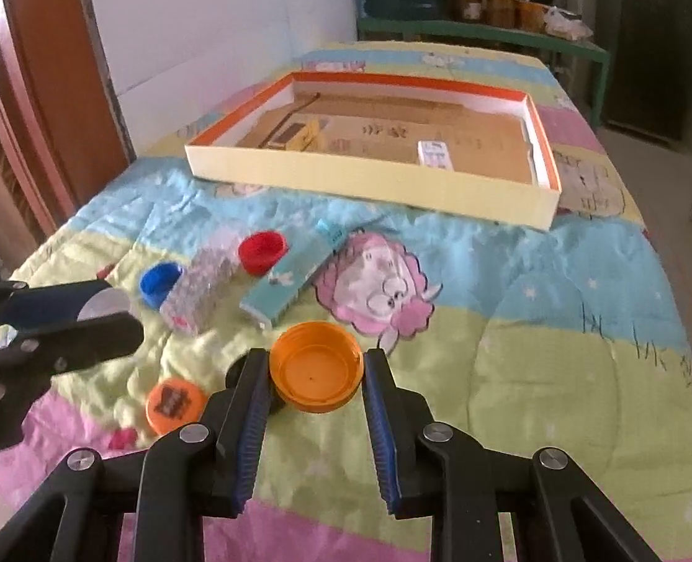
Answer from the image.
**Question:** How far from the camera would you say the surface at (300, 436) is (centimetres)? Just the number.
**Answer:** 15.6

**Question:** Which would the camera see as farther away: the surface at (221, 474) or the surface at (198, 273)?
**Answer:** surface at (198, 273)

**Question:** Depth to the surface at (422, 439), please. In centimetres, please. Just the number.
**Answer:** 8.1

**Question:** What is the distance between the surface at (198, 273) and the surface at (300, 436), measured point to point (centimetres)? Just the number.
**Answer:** 10.8

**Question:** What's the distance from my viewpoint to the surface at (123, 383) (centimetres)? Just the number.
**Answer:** 17.4

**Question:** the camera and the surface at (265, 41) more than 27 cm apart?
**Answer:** Yes.

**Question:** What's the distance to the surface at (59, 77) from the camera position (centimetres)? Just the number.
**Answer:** 24.4

